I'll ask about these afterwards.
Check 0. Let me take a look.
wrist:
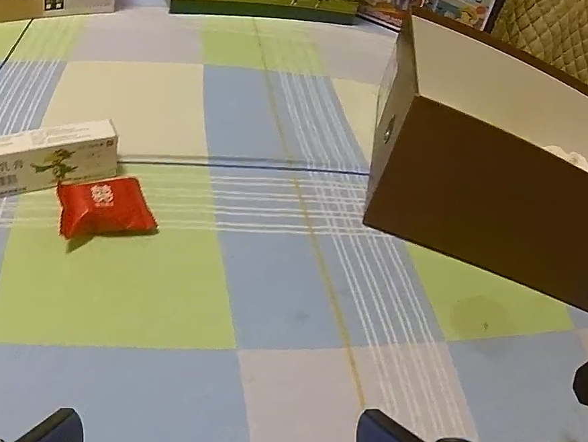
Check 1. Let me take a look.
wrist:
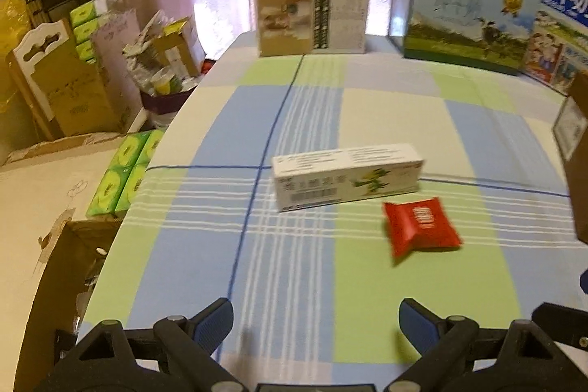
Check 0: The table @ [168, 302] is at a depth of 0.31 metres.
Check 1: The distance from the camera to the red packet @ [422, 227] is 0.22 metres.
